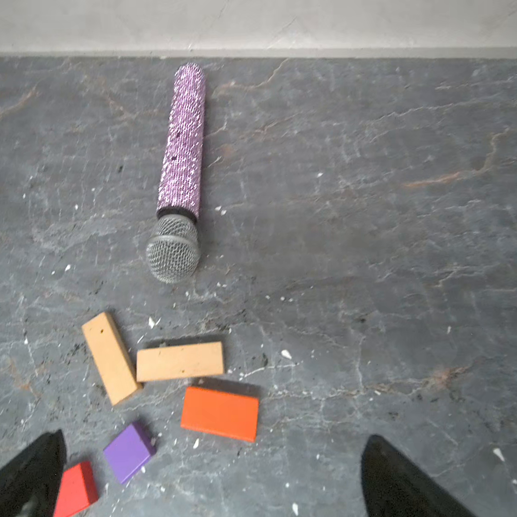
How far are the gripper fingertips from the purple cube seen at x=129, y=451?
Approx. 7.1 inches.
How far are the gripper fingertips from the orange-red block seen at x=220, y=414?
Approx. 6.2 inches.
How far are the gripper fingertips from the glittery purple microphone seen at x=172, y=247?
Approx. 7.3 inches.
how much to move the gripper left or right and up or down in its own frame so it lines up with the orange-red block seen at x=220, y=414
0.3 inches right, then 4.5 inches down.
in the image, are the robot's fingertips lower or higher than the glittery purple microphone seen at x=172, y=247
Lower.
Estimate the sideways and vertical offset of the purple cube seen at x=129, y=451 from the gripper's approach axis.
2.5 inches left, then 5.5 inches down.
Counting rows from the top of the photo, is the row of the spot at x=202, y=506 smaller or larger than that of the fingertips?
Larger.
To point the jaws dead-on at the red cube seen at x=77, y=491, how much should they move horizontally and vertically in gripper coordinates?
4.0 inches left, then 6.3 inches down.
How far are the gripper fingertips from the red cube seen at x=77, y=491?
Approx. 8.2 inches.
